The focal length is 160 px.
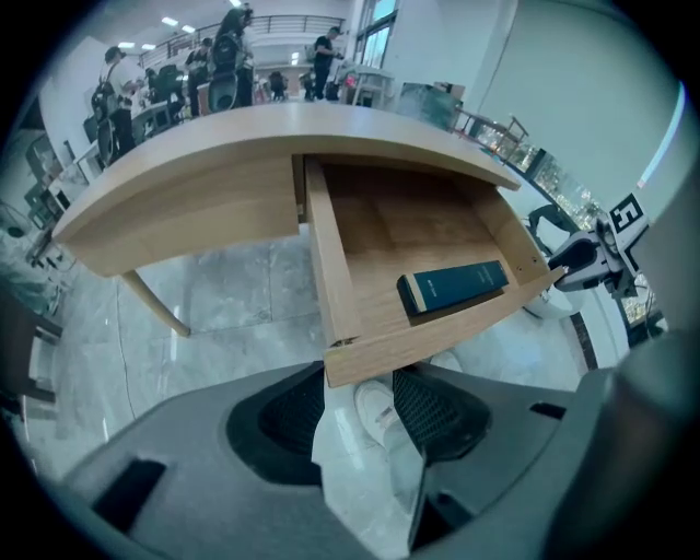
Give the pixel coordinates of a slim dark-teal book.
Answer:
[454,288]

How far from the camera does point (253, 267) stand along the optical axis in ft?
1.743

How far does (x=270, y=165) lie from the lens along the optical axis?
10.9 centimetres

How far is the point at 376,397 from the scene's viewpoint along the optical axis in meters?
0.340

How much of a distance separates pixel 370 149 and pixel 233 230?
0.549ft

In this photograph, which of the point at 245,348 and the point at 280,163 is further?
the point at 245,348

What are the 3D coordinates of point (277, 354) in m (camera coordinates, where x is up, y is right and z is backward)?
(-0.201, -0.210, -0.399)

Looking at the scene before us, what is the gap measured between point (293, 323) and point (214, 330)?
0.816 feet

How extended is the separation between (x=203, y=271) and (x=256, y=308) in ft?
0.955

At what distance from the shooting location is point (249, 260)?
0.543 m

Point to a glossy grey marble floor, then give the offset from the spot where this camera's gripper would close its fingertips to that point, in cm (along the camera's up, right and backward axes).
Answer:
(220, 290), offset (1.9, -46.2, -35.6)

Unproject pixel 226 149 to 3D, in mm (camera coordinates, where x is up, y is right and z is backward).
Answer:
(92, -90, -80)

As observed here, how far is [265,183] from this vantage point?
0.123 meters

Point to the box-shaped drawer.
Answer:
(438, 334)

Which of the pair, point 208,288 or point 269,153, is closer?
point 269,153

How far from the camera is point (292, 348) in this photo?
41.5cm

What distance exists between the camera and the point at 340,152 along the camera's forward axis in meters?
0.112

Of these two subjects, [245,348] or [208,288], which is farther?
[208,288]

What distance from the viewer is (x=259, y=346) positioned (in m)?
0.401

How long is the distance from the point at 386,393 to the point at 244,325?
0.430 m
